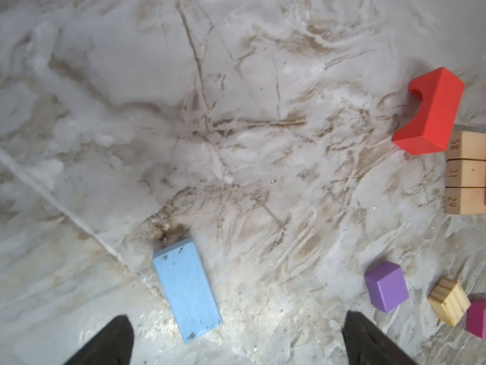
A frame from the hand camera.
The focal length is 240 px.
Operator: Which is closer to the robot gripper's fingertips: the purple cube located at <386, 285>, or the magenta cube located at <484, 319>?
A. the purple cube B. the magenta cube
Robot: A
Operator: Does the light blue block located at <187, 289> appear to the left or to the right of the purple cube located at <386, 285> in the frame?
A. left B. right
Robot: A
Operator: Going from the tan cube located at <449, 301> to the magenta cube located at <484, 319>, what are the camera-frame left/right, up/down and forward/back distances?
A. right by 5.0cm, then up by 2.4cm, then forward by 1.5cm B. left by 5.0cm, then up by 2.4cm, then forward by 1.5cm C. right by 5.0cm, then down by 2.4cm, then forward by 1.5cm D. left by 5.0cm, then down by 2.4cm, then forward by 1.5cm
Robot: C
Operator: Compared with the light blue block located at <187, 289>, is the magenta cube located at <484, 319> closer to the camera or farther from it?
A. closer B. farther
Robot: B
